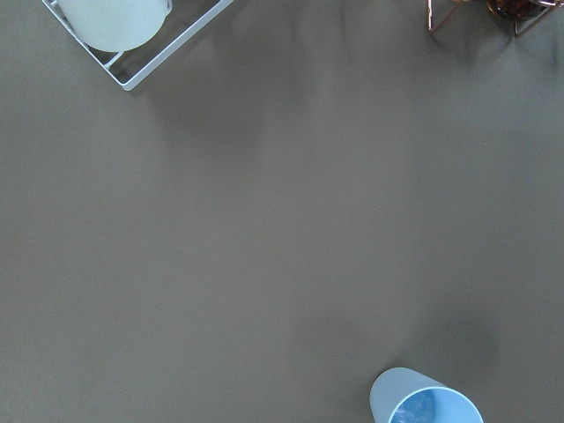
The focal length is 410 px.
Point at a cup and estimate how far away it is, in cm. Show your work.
Position in the image: (404, 396)
Edge pixels: (370, 395), (463, 395)
Size in pixels = 463 - 370 = 93 px
Actual size ≈ 7.9 cm
Depth = focal length · actual size / size in pixels = 410 · 7.9 / 93 = 34.8 cm
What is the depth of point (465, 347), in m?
0.379
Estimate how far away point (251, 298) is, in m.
0.371
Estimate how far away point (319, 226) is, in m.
0.378
